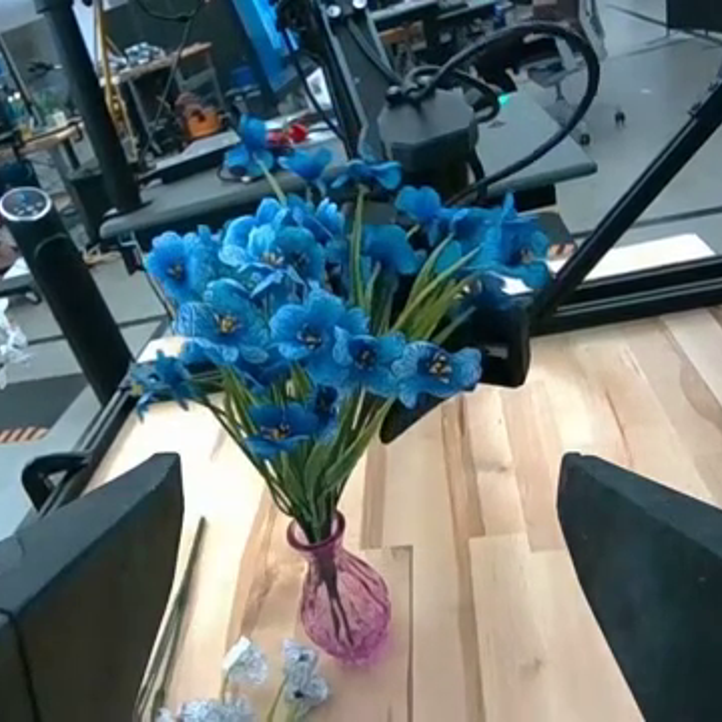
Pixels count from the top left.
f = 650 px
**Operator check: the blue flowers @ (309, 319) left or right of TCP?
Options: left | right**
left

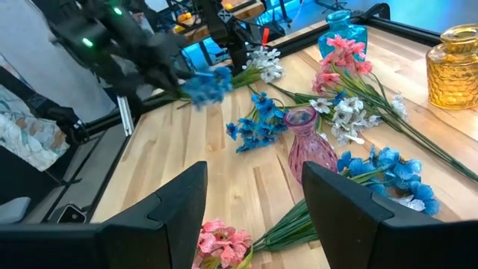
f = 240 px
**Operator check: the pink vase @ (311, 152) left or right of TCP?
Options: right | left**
right

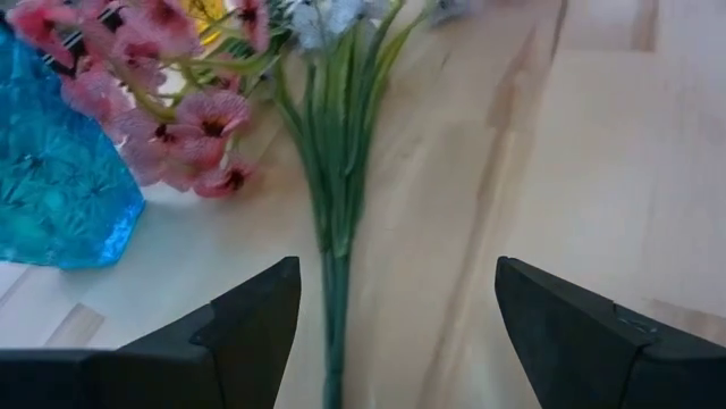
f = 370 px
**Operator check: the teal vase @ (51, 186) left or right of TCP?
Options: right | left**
left

